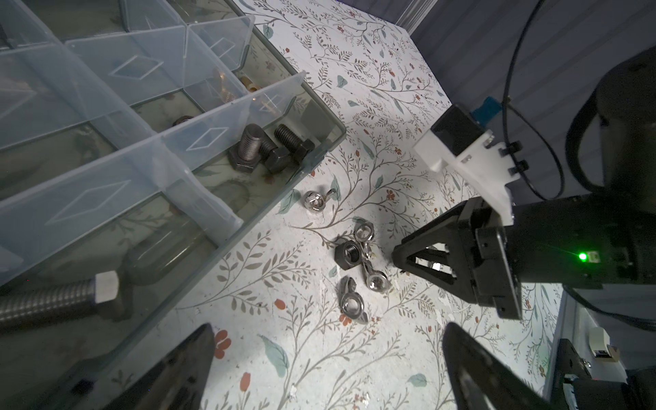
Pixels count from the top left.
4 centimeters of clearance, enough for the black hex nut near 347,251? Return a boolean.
True
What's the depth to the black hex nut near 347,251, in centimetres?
22.9
